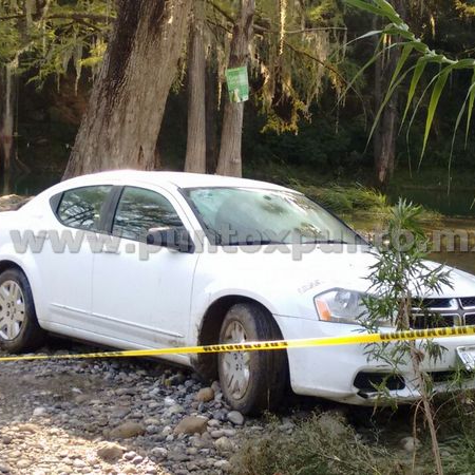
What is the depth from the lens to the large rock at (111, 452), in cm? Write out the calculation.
Edges: (96, 453), (124, 453)
Real span across the line of sight ≈ 15.0 cm
Span in pixels = 124 - 96 = 28 px
Focal length ≈ 870 px
Distance = focal length * real span / span in pixels = 870 * 15.0 / 28 = 466.1 cm
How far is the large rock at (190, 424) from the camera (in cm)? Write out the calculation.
Edges: (177, 424), (207, 426)
Real span across the line of sight ≈ 17.6 cm
Span in pixels = sqrt((207 - 177)^2 + (426 - 424)^2) = 30 px
Distance = focal length * real span / span in pixels = 870 * 17.6 / 30 = 510.4 cm
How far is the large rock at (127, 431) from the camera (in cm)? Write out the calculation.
Edges: (109, 435), (145, 427)
Real span across the line of sight ≈ 21.1 cm
Span in pixels = sqrt((145 - 109)^2 + (435 - 427)^2) = 37 px
Distance = focal length * real span / span in pixels = 870 * 21.1 / 37 = 496.1 cm
